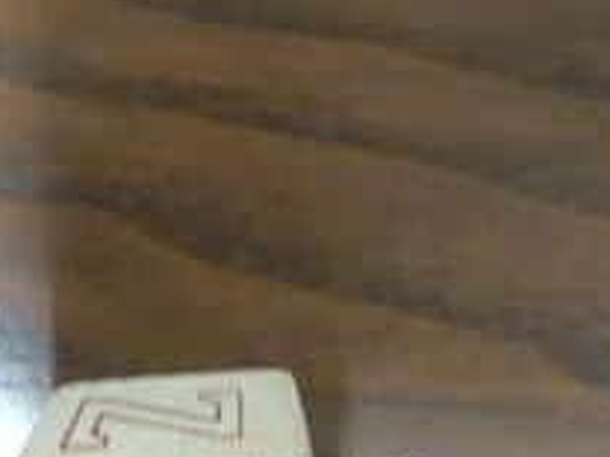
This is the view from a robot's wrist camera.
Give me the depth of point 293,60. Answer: The estimated depth of point 293,60 from the camera is 11.4cm.
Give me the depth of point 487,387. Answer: The estimated depth of point 487,387 from the camera is 12.1cm.
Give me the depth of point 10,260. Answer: The estimated depth of point 10,260 from the camera is 11.4cm.
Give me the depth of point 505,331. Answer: The estimated depth of point 505,331 from the camera is 12.0cm.
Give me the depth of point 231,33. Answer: The estimated depth of point 231,33 from the camera is 11.2cm.
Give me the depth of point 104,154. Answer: The estimated depth of point 104,154 from the camera is 11.3cm.
